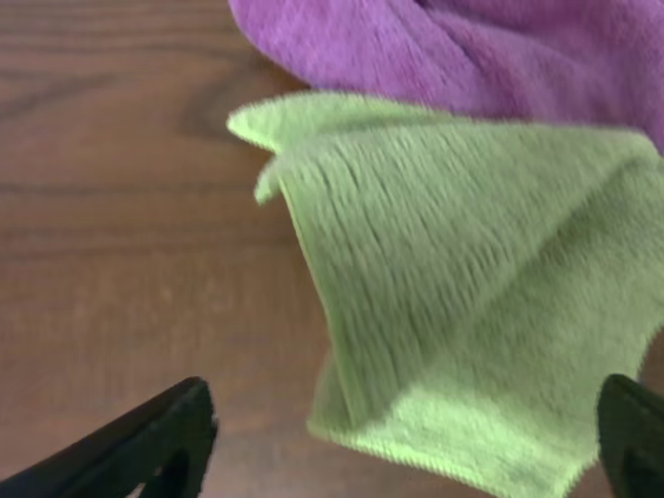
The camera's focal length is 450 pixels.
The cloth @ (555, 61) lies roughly 0.16 m from the fingertips.
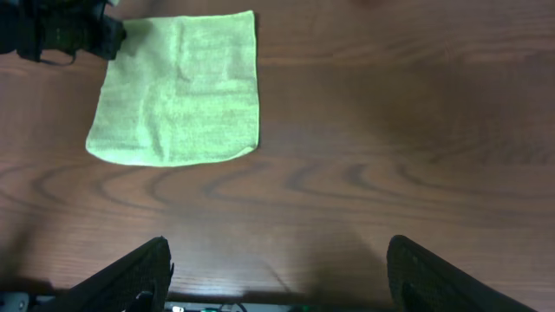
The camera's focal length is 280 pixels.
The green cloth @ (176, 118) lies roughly 0.45 m from the fingertips.
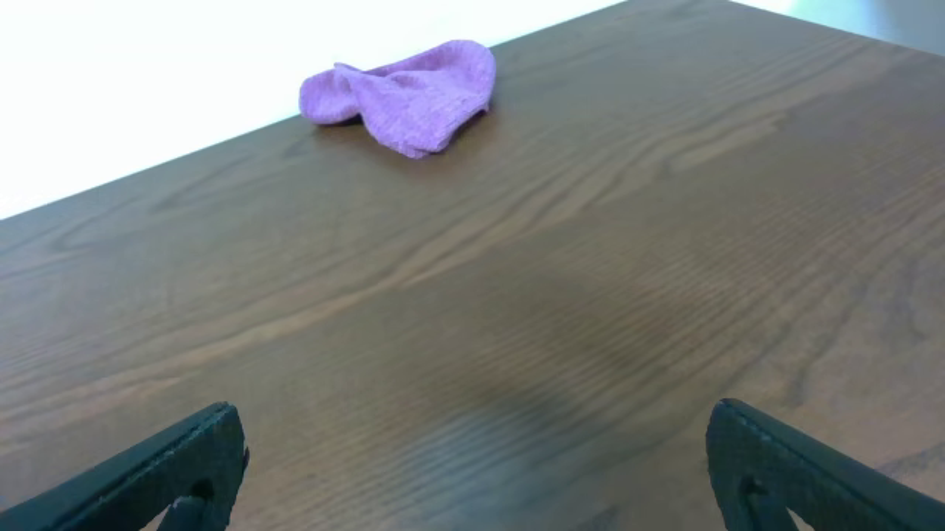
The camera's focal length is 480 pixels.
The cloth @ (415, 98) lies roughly 0.40 m from the fingertips.
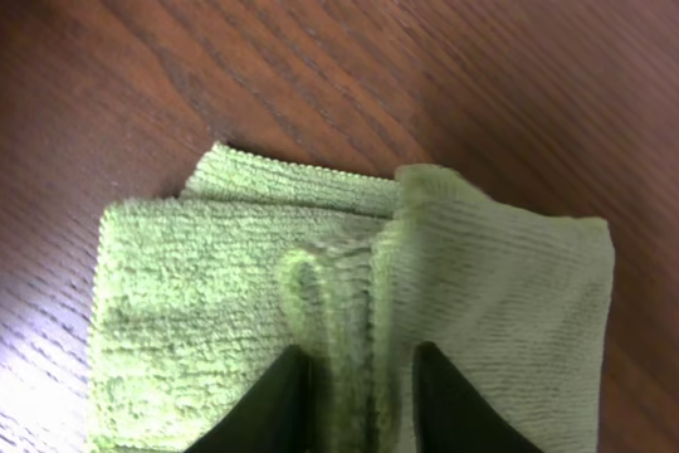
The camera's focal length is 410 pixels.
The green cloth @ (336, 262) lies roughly 0.03 m from the fingertips.
